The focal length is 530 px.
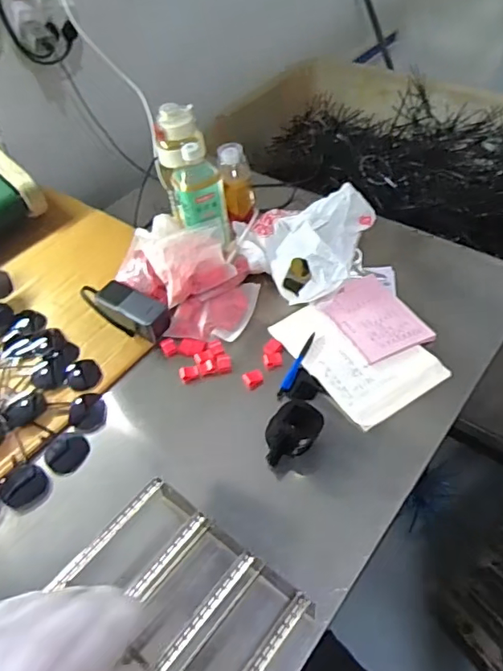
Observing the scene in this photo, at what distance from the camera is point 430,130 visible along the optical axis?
60.56 inches

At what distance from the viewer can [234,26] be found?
168.1 centimetres

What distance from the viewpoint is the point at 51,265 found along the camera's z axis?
103.0cm

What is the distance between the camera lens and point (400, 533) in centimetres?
140.5

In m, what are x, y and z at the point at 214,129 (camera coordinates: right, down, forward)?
(-0.112, -0.634, 1.622)

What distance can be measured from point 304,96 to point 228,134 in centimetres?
32.8

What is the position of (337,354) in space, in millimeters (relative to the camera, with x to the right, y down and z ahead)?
(137, 30, 841)

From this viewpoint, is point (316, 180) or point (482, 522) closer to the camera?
point (316, 180)

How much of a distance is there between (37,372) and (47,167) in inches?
21.30

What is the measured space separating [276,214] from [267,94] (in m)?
0.93

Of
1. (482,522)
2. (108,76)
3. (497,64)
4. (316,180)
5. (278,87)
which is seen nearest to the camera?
(108,76)

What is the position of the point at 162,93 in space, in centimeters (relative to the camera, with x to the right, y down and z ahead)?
(-26.1, -70.9, 154.9)

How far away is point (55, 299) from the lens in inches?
38.87

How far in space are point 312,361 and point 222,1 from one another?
4.314 ft

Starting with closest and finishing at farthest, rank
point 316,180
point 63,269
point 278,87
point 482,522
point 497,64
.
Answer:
point 63,269 → point 316,180 → point 482,522 → point 278,87 → point 497,64

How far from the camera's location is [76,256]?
105.4 centimetres

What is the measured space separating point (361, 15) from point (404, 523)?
1.76 meters

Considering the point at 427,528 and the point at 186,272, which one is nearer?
the point at 186,272

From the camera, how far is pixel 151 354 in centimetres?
90.9

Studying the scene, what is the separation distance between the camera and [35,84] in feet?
3.80

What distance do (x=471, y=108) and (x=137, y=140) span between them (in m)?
1.00

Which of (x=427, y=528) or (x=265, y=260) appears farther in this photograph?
(x=427, y=528)

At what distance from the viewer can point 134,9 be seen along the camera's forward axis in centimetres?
135.8
